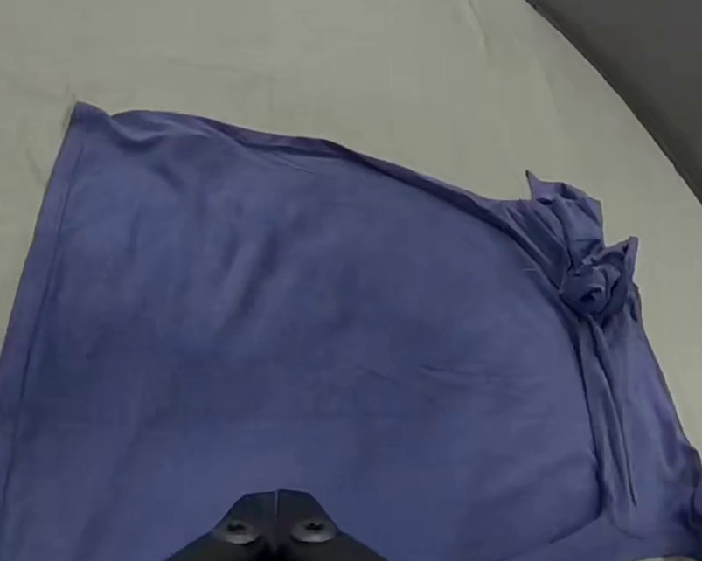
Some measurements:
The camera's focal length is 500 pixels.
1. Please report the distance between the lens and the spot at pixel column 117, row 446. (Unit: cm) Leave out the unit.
22.6
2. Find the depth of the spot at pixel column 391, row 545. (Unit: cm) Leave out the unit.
25.8
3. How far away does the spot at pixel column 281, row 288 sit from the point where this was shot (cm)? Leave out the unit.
32.6
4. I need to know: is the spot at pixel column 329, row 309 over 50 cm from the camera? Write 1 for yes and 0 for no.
0
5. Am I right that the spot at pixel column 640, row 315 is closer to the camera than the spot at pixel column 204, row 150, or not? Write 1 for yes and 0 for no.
0
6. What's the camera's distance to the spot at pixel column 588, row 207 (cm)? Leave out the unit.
50.9
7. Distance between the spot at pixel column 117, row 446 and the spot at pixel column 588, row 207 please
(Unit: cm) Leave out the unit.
50.1
